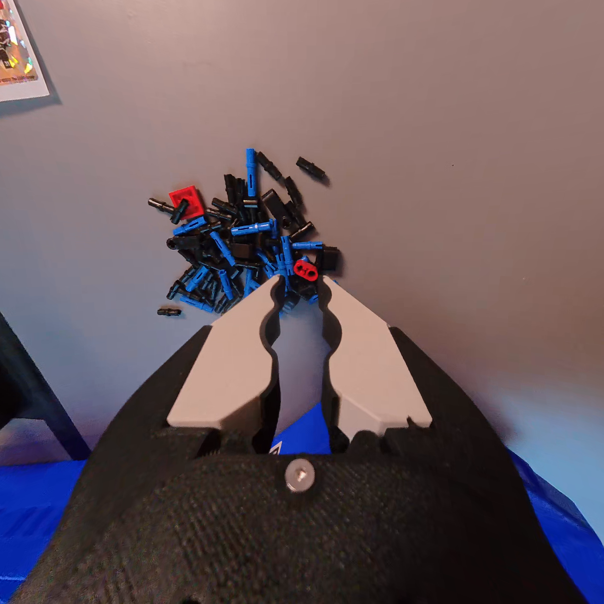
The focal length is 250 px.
Input: Is the spot at 41,245 more in the foreground than the spot at 389,120?
(A) No
(B) Yes
Output: A
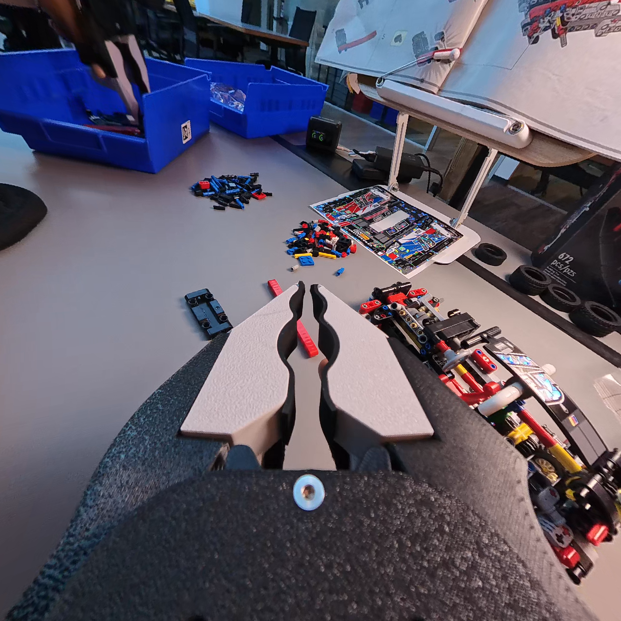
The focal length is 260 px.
Input: Is the spot at 359,123 more in the foreground than the spot at 151,268?
(A) No
(B) Yes
Output: A
